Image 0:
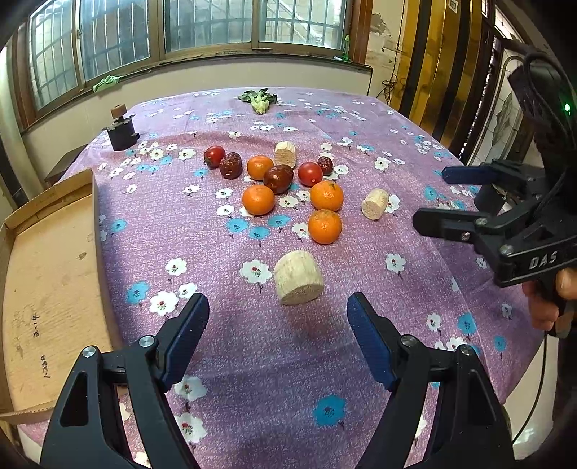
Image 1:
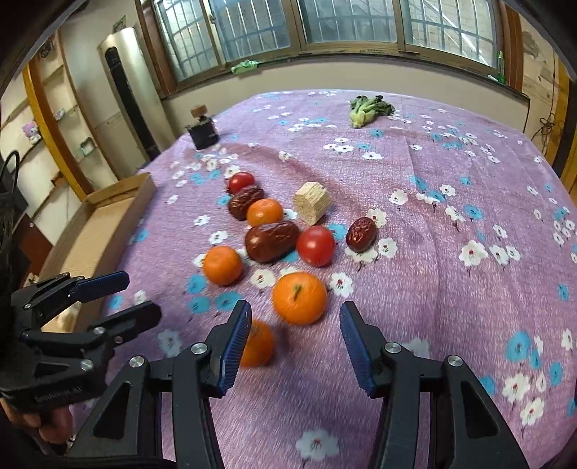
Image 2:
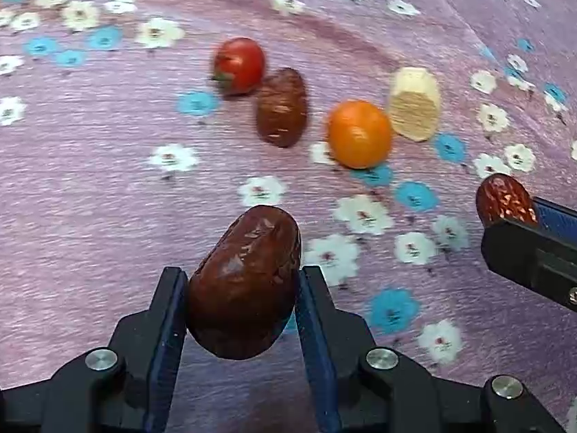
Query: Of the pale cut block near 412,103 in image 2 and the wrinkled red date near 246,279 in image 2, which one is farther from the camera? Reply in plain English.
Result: Out of the wrinkled red date near 246,279 in image 2 and the pale cut block near 412,103 in image 2, the one further from the camera is the pale cut block.
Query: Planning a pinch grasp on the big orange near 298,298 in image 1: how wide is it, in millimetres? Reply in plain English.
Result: The width across the big orange near 298,298 in image 1 works out to 36 millimeters.
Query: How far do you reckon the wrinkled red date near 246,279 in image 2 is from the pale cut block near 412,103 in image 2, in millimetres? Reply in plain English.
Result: The real-world distance between the wrinkled red date near 246,279 in image 2 and the pale cut block near 412,103 in image 2 is approximately 148 millimeters.
